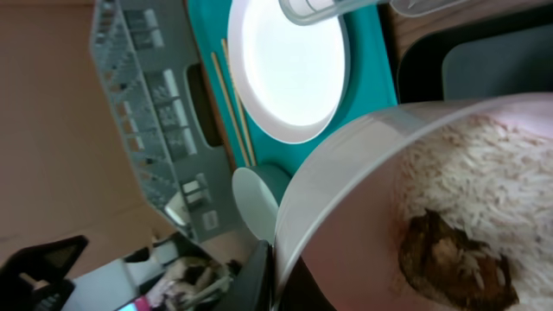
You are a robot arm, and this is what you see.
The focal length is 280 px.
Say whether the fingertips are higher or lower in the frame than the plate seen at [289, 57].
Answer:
lower
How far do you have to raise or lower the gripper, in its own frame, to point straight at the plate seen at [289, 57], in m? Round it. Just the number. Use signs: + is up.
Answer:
0.04
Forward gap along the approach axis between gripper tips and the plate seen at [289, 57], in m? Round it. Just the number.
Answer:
0.25
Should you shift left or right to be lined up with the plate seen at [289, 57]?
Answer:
right
